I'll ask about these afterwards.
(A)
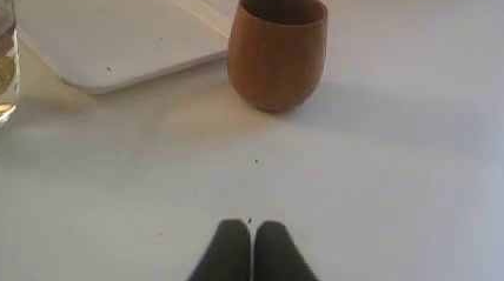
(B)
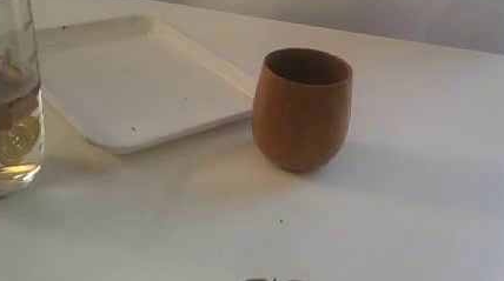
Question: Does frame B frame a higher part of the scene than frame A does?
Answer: Yes

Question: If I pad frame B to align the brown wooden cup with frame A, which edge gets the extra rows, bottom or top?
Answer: Bottom

